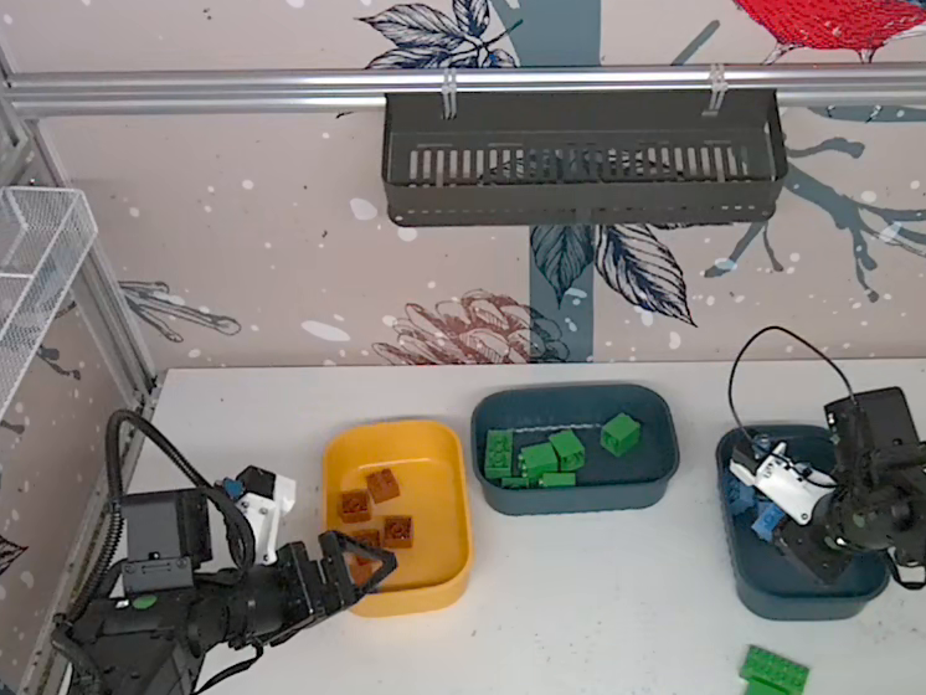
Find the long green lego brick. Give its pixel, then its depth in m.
(499, 442), 1.144 m
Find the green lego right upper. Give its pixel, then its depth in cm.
(772, 669), 94.2 cm
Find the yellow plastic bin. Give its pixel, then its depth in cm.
(402, 485), 111.6 cm
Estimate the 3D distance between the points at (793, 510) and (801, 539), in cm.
2.7
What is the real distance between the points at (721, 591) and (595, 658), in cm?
17.1
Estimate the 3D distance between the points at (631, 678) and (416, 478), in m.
0.36
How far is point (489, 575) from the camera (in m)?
1.04
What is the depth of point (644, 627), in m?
0.99
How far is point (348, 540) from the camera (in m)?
0.77
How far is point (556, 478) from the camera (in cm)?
110.3
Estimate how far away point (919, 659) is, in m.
0.96
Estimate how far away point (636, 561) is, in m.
1.06
